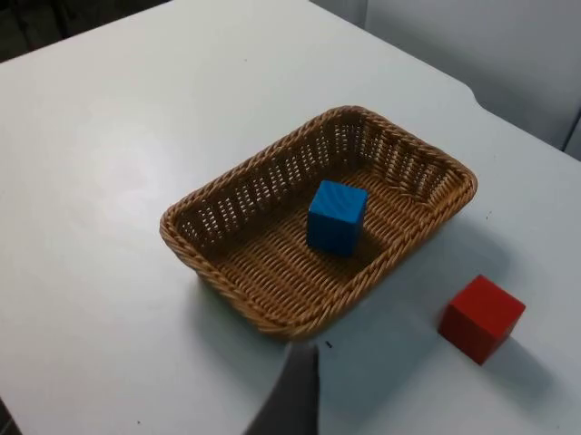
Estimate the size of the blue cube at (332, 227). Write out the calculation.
Physical span: about 7.0 cm
Edges: (326, 251), (343, 185)
Span in pixels = sqrt((343 - 326)^2 + (251 - 185)^2) = 68 px
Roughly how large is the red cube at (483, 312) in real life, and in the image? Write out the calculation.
Physical span: about 6.6 cm
Edges: (457, 347), (502, 289)
Span in pixels = sqrt((502 - 457)^2 + (347 - 289)^2) = 73 px
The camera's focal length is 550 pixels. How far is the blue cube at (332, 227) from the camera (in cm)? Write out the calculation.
Depth = focal length * physical span / span in pixels = 550 * 7.0 / 68 = 56.6 cm
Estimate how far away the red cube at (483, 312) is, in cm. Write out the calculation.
Depth = focal length * physical span / span in pixels = 550 * 6.6 / 73 = 49.7 cm
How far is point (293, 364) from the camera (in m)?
0.103
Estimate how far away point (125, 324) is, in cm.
52.3
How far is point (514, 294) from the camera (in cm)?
55.7
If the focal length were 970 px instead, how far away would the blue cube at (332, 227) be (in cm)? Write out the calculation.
Depth = focal length * physical span / span in pixels = 970 * 7.0 / 68 = 99.9 cm
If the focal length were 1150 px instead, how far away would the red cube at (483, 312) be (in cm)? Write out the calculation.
Depth = focal length * physical span / span in pixels = 1150 * 6.6 / 73 = 104.0 cm
